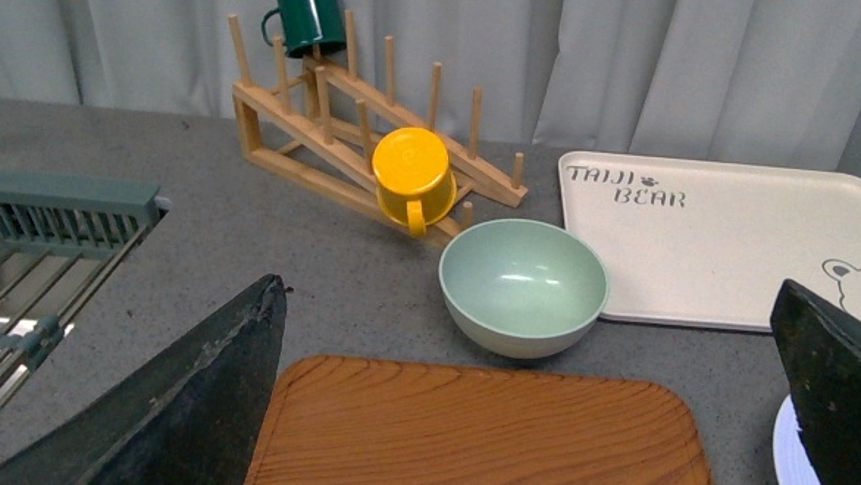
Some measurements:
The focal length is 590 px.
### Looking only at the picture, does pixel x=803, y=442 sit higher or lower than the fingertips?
In the picture, pixel x=803, y=442 appears lower than the fingertips.

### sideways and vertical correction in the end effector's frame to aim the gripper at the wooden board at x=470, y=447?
To line the gripper up with the wooden board at x=470, y=447 in its own frame, it should move 9 mm to the left and 275 mm down.

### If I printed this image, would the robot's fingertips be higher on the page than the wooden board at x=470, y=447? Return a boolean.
True.

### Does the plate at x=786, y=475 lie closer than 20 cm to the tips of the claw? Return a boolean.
false

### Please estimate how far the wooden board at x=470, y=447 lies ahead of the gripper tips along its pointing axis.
Along the gripper's pointing direction, the wooden board at x=470, y=447 lies ahead of the fingertips by 171 mm.

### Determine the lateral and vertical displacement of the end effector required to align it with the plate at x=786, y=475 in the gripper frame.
The in-plane displacement from the gripper axis to the plate at x=786, y=475 amounts to 190 mm to the right and 271 mm down.

